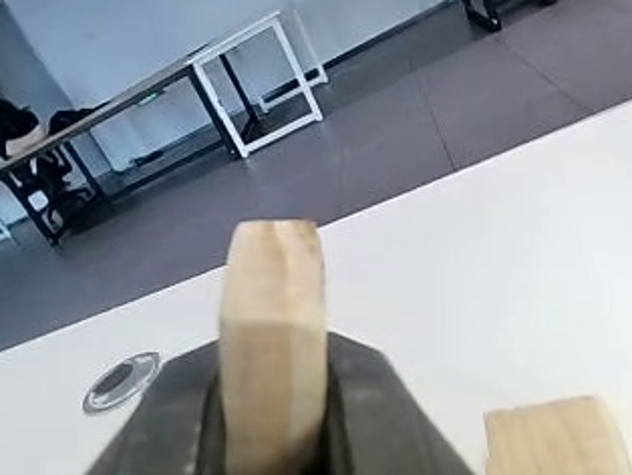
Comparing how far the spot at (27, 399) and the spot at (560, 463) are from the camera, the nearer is the spot at (560, 463).
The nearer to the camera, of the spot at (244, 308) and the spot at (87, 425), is the spot at (244, 308).
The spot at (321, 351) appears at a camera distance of 6.9 cm.
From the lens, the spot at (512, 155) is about 37.8 cm away.
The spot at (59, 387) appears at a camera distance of 40.9 cm.
